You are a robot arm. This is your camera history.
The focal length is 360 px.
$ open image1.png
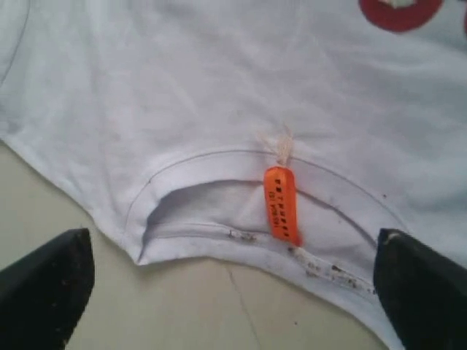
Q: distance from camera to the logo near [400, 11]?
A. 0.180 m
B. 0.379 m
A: A
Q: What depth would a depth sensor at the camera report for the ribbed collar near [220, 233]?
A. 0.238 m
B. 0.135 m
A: A
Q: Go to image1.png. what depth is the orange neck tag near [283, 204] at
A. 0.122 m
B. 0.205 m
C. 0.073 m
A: B
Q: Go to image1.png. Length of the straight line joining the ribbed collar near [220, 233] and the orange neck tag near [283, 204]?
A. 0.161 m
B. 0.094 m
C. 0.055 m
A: C
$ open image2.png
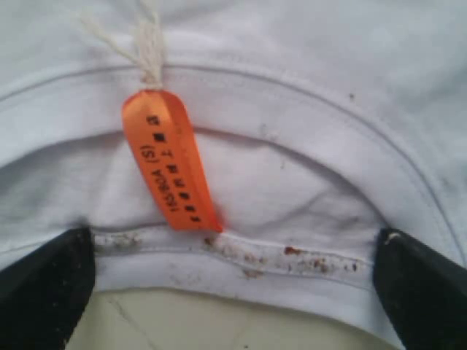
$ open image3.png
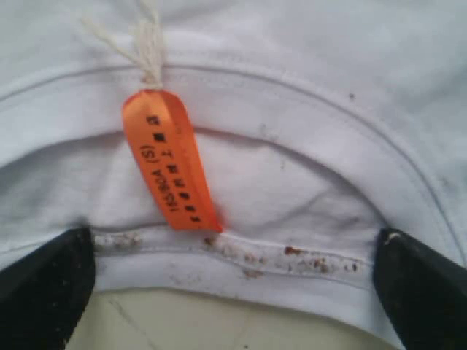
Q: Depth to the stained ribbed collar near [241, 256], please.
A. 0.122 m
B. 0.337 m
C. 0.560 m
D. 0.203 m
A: A
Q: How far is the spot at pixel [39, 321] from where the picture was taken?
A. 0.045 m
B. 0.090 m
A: B
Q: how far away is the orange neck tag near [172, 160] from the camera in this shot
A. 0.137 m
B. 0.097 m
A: B
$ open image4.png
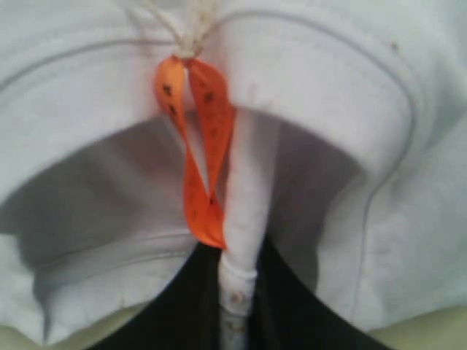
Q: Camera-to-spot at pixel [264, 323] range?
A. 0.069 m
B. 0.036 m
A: A
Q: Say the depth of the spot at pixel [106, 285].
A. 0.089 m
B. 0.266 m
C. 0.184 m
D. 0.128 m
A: D
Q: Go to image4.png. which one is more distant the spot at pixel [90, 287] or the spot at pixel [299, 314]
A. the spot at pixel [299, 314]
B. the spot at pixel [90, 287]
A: B
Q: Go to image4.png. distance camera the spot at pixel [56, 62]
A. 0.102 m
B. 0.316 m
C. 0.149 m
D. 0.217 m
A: A
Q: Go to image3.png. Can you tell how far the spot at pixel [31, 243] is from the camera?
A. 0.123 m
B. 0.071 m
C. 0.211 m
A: A
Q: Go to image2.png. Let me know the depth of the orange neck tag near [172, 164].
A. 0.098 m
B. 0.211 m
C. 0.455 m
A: A
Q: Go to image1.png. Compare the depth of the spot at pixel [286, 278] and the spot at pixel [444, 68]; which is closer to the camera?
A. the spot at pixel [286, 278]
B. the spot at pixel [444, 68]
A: B
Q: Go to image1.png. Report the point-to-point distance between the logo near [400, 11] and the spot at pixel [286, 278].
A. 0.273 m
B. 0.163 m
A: B
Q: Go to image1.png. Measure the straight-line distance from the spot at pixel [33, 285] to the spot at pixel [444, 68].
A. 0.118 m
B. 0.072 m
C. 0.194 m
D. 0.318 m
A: C
